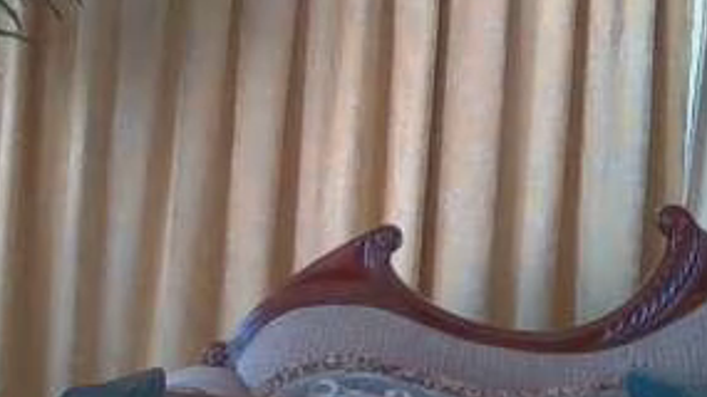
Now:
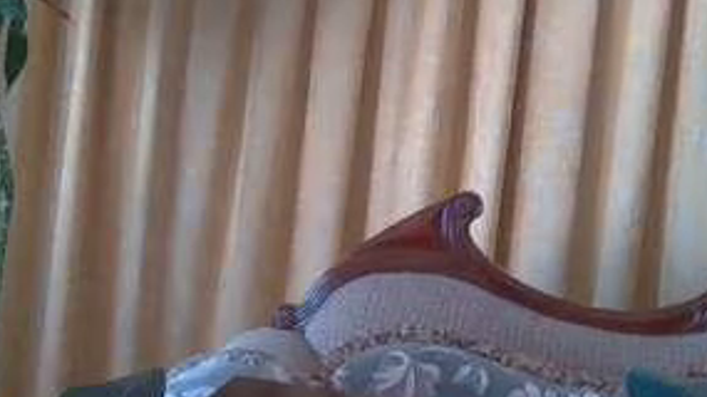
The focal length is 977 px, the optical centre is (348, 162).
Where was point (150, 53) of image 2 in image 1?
[76, 103]
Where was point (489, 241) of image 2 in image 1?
[413, 271]
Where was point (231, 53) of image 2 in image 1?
[156, 101]
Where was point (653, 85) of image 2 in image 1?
[561, 117]
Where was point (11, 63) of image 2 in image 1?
out of view
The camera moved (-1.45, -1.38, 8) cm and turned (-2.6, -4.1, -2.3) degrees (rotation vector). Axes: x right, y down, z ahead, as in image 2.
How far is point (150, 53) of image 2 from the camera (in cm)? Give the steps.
In image 1: (76, 103)
Lens distortion: small
Corrected for the turn = (76, 103) rotated by (2.6, 4.1, 2.3) degrees = (152, 50)
Shift in y = 50 - 53 = -3 px, too small to triangulate
Estimated depth: about 245.7 cm
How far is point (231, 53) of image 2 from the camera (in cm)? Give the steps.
In image 1: (156, 101)
Lens distortion: small
Corrected for the turn = (156, 101) rotated by (2.6, 4.1, 2.3) degrees = (231, 51)
Shift in y = 51 - 53 = -2 px, too small to triangulate
Estimated depth: about 244.1 cm
